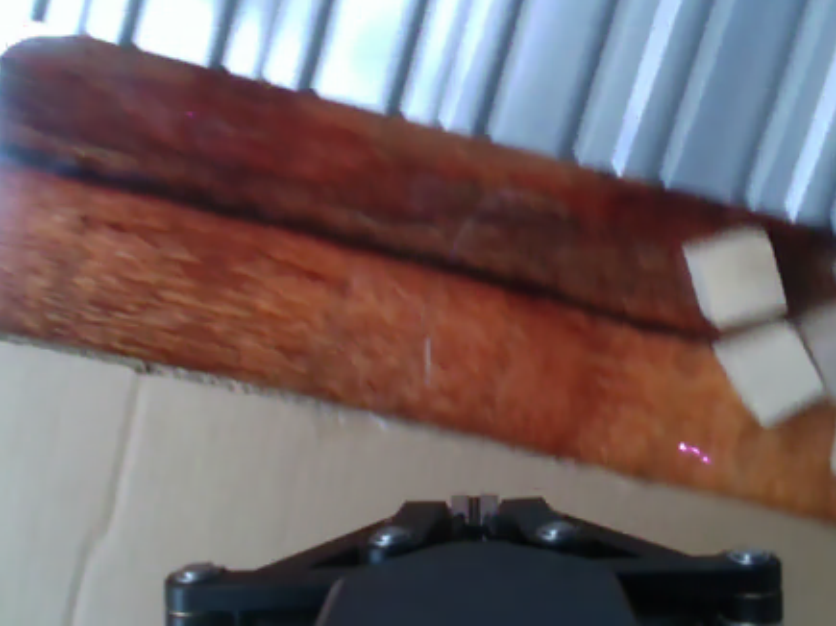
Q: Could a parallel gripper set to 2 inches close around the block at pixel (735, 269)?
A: yes
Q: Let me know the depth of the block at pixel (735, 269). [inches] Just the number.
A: 14.3
